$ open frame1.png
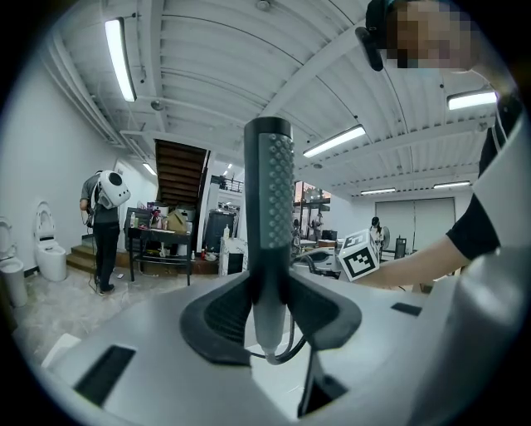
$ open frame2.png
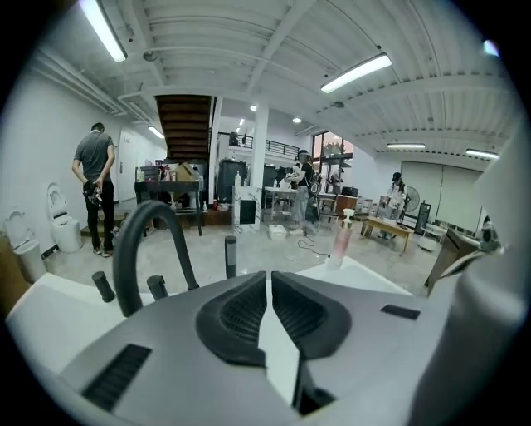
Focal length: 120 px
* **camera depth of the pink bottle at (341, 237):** 0.4 m
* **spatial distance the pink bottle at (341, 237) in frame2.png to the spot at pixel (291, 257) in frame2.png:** 1.2 m
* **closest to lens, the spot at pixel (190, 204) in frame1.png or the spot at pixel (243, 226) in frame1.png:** The spot at pixel (243, 226) in frame1.png
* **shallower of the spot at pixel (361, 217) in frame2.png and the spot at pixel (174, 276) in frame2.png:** The spot at pixel (174, 276) in frame2.png
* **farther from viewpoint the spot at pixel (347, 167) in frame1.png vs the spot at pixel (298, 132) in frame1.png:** The spot at pixel (347, 167) in frame1.png
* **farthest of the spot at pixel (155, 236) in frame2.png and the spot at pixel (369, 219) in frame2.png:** The spot at pixel (369, 219) in frame2.png
